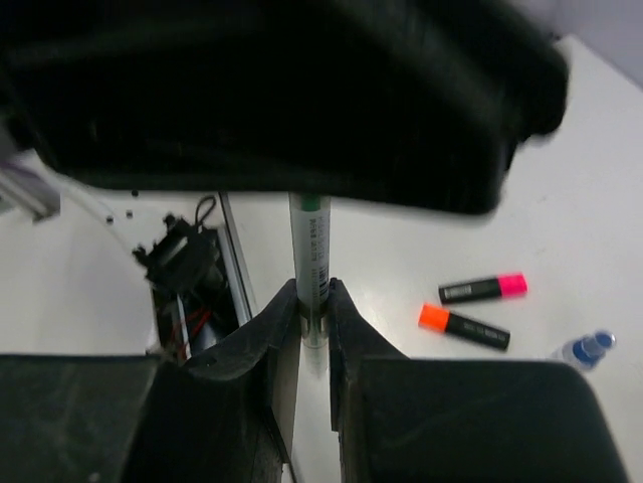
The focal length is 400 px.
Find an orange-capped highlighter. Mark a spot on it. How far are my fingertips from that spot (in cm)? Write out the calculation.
Where the fingertips would meet: at (314, 289), depth ≈ 14.9 cm
Orange-capped highlighter: at (438, 319), depth ≈ 47.5 cm
Ahead = object depth − fingertip depth = 47.5 − 14.9 = 32.6 cm
Right of the fingertips ≈ 13.6 cm
Down from the fingertips ≈ 7.8 cm
Straight-line distance = √(ahead² + right² + down²) = √(32.6² + 13.6² + 7.8²) = 36.2 cm
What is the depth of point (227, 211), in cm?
62.6
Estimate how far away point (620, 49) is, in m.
0.652
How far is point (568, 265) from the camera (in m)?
0.502
